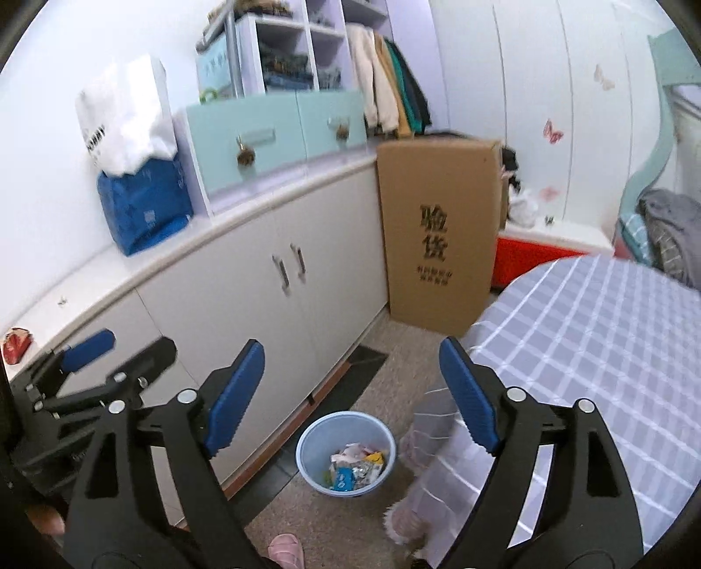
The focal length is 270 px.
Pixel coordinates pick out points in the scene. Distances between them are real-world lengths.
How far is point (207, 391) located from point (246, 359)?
22 mm

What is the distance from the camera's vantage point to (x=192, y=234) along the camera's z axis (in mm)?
524

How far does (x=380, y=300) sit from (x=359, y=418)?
26.80 inches

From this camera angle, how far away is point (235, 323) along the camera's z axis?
61.9 cm

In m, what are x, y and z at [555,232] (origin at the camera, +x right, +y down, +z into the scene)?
(1.043, -0.189, 1.090)

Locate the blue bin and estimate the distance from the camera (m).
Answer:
[345, 453], 0.703 m

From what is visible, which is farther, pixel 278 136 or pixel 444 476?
pixel 278 136

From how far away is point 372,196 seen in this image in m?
1.033

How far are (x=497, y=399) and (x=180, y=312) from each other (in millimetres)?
587

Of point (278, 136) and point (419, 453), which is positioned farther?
point (278, 136)

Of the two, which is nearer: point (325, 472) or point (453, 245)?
point (325, 472)

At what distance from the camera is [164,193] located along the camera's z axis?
0.532 meters

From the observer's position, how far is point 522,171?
1.243 m

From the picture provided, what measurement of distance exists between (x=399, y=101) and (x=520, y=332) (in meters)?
1.098

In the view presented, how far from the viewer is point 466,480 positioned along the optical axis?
0.143 meters

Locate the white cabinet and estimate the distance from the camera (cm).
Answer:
[245,306], 63.8 cm

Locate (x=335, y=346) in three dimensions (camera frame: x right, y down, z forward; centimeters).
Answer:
(-6.4, 30.3, 103.1)

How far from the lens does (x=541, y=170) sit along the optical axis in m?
1.173

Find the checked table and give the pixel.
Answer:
(614, 341)

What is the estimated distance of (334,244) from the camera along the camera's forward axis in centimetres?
89.7
